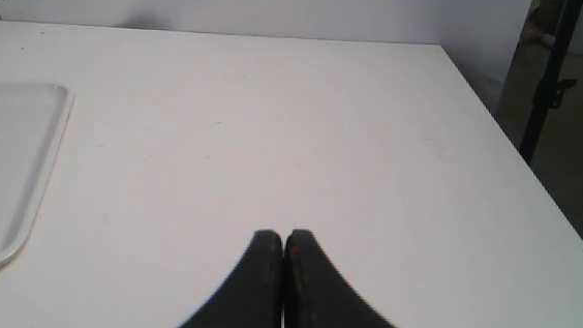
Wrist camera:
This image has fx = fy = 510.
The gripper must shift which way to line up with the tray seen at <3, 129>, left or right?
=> left
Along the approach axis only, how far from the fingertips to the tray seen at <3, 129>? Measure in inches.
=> 12.9
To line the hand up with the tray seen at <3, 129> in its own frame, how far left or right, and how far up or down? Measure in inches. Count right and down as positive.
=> (-9.2, 2.5)
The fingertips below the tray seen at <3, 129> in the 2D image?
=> yes
